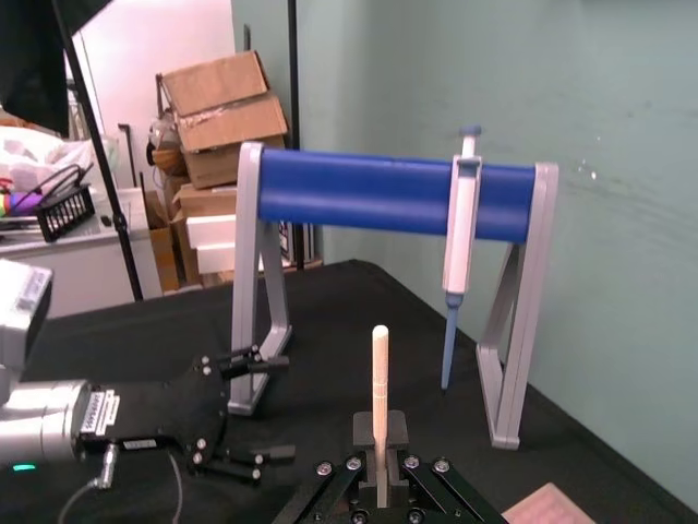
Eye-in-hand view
### Roughly how far is the surface at (x=589, y=203) from the surface at (x=128, y=313) in the actual scene? [cm] Round it. Answer in JSON.
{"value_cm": 75}

### How far back from the lens is the surface at (x=128, y=313)? [cm] Round it. Answer in JSON.
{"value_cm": 64}

### How far back from the lens is the surface at (x=113, y=105)? [cm] Round it. Answer in JSON.
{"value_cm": 212}

